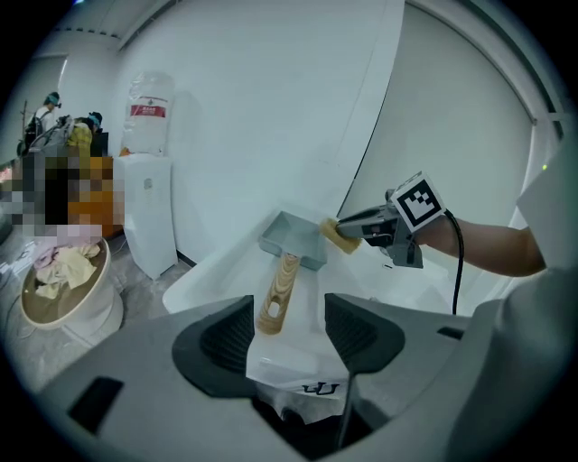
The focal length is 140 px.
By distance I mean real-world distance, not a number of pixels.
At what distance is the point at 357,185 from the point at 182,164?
98.0 centimetres

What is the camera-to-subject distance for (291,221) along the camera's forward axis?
0.467 meters

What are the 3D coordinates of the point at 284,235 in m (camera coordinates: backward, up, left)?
(-0.402, -0.018, 0.017)

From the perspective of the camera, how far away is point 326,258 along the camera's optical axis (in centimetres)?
30.6

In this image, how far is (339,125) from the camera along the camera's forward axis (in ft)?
1.379

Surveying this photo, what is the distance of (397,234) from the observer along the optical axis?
185 millimetres

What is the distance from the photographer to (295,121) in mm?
450

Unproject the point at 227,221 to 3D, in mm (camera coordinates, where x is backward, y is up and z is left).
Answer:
(-707, 46, 342)

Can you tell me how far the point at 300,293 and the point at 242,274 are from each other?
0.113 meters

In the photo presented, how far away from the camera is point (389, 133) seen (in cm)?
47.7

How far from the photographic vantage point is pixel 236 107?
471 millimetres

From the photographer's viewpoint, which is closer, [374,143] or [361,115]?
[361,115]

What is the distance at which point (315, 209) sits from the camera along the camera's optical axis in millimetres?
561

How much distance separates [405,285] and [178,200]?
135.1 cm

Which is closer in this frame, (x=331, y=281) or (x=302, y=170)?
(x=331, y=281)

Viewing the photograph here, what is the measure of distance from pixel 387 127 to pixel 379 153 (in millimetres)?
140

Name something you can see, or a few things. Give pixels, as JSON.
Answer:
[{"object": "water bottle label", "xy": [147, 110]}]

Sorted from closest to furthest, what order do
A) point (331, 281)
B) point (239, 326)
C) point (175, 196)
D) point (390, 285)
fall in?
point (239, 326) → point (331, 281) → point (390, 285) → point (175, 196)
